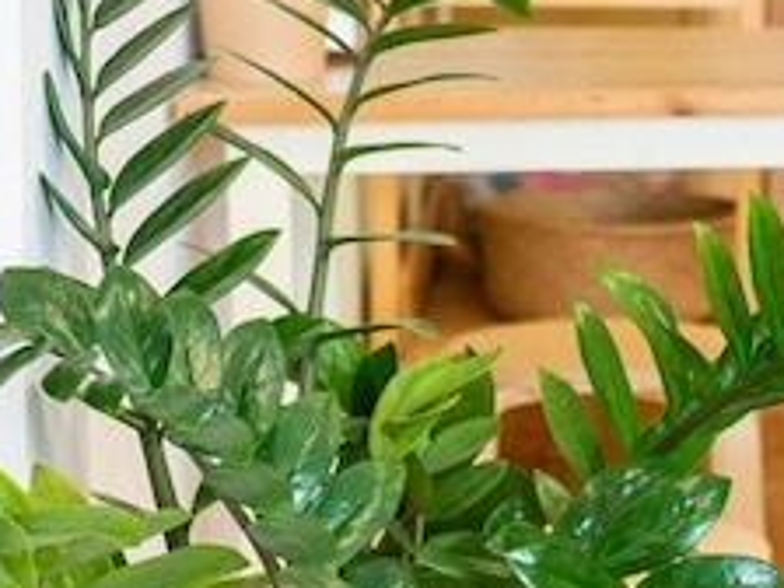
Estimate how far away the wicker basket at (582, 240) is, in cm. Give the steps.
Opposite edges: (474, 241), (734, 240)
Physical span ≈ 31.2 cm
Span in pixels = √((734 − 474)² + (241 − 240)²) = 260 px
Focal length ≈ 3220 px
Depth = focal length × physical span ÷ span in pixels = 3220 × 31.2 ÷ 260 = 386.4 cm
